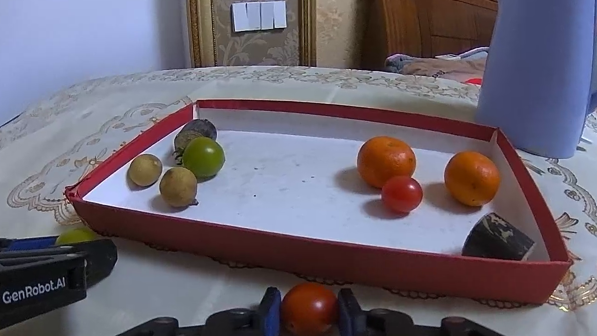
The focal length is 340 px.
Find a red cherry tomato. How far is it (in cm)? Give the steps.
Pixel: (401, 194)
Edges: (385, 183), (418, 205)
Apparent size = √((418 − 385)² + (205 − 183)²) = 40 px
True size ≈ 2.7 cm
Distance = focal length × true size / apparent size = 340 × 2.7 / 40 = 23.0 cm
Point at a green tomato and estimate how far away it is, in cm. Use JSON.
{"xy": [204, 158], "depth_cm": 26.2}
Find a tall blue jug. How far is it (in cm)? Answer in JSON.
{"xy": [540, 93], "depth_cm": 30.8}
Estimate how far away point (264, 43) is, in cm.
97.6
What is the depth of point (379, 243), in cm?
21.1
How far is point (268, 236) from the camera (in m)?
0.170
